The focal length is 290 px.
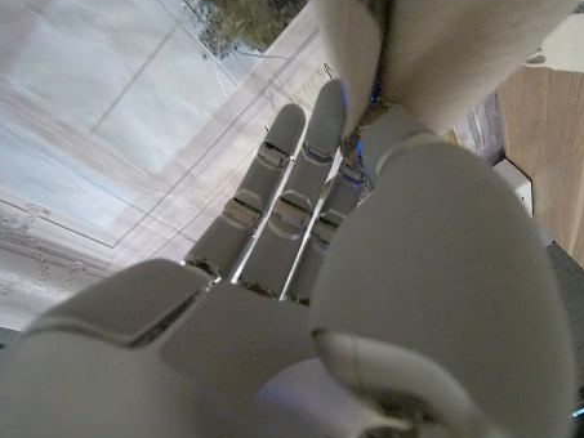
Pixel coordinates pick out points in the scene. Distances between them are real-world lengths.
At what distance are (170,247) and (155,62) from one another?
25.4 centimetres

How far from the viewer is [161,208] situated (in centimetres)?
43.8

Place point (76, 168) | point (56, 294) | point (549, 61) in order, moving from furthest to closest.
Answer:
point (56, 294) → point (76, 168) → point (549, 61)

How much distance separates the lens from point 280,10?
1.071ft

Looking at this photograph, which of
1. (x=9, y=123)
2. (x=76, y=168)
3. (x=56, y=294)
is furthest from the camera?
(x=56, y=294)

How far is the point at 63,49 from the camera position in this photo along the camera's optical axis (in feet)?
1.031

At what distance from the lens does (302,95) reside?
38.3 centimetres

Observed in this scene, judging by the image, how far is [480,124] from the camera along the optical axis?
1.570 ft

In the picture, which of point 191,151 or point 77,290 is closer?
point 191,151

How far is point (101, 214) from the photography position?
42.7 centimetres

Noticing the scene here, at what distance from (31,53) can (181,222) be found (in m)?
0.224

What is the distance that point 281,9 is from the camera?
326 mm

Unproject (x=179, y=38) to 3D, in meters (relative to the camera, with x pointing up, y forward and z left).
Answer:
(0.174, 0.324, 0.114)

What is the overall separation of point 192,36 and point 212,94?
0.055m

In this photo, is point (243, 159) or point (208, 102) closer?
point (208, 102)

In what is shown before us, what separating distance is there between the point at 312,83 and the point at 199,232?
27.0 cm

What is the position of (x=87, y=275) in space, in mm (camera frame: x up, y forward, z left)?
(-82, 484, 314)

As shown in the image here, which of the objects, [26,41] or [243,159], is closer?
[26,41]

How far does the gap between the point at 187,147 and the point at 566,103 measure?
467 millimetres

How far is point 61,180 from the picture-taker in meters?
0.390

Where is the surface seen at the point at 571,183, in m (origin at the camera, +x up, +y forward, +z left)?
(0.049, 0.381, -0.414)

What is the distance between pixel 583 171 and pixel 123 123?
584mm

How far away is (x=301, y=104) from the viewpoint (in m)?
0.388
